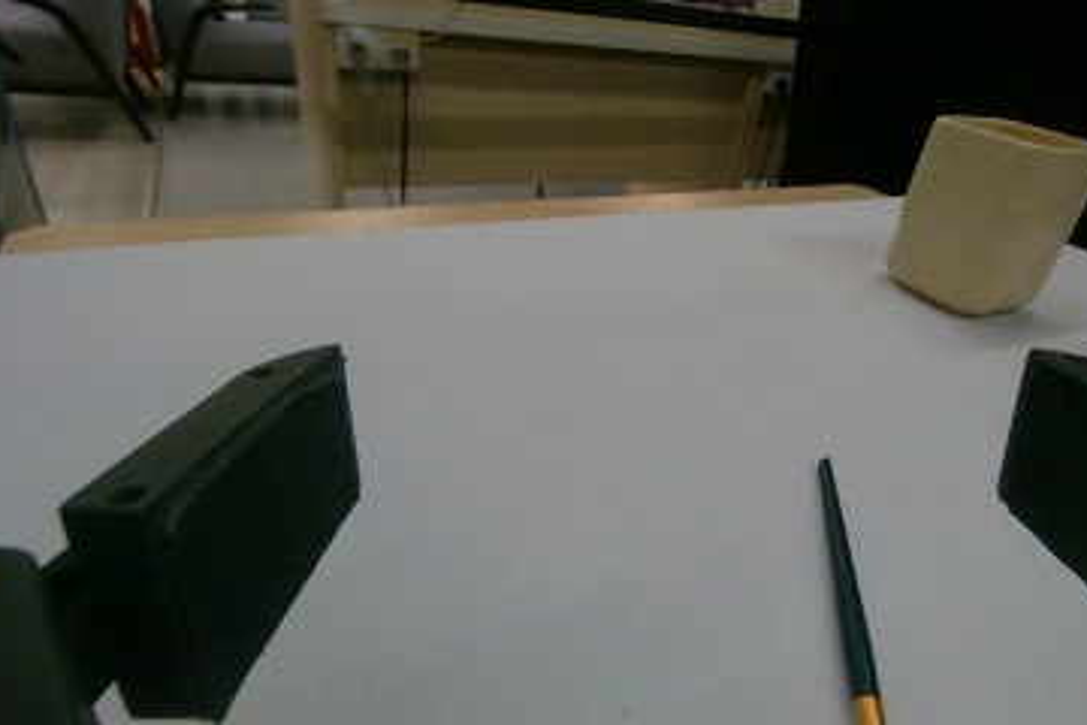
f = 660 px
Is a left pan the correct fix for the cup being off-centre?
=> No
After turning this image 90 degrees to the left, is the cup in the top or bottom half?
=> Top
